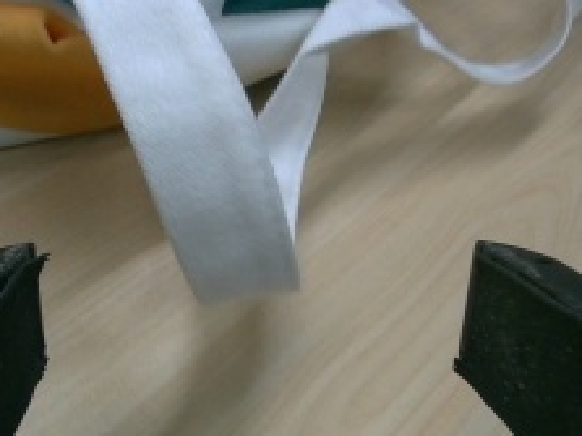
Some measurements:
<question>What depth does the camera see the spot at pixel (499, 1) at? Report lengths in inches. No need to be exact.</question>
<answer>15</answer>
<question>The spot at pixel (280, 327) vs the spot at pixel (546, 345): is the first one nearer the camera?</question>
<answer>no</answer>
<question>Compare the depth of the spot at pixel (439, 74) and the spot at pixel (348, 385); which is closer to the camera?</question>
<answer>spot at pixel (348, 385)</answer>
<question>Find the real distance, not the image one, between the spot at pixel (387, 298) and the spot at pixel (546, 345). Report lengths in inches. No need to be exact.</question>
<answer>5</answer>
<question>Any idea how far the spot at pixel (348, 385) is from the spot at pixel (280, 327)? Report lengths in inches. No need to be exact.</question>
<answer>1</answer>
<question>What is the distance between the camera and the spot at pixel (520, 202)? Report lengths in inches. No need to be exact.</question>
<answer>10</answer>
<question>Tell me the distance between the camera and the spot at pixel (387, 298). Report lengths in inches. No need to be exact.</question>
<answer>8</answer>
